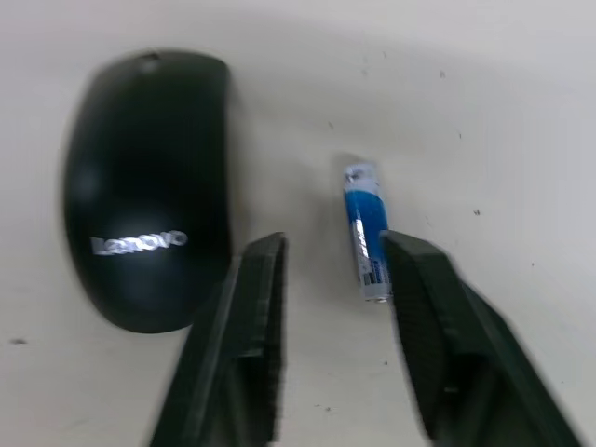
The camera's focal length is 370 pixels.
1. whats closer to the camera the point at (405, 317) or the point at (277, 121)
point at (405, 317)
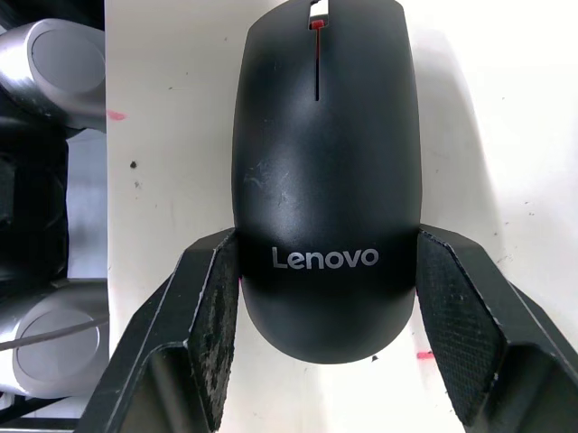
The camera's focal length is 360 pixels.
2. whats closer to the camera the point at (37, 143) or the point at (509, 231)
point at (509, 231)
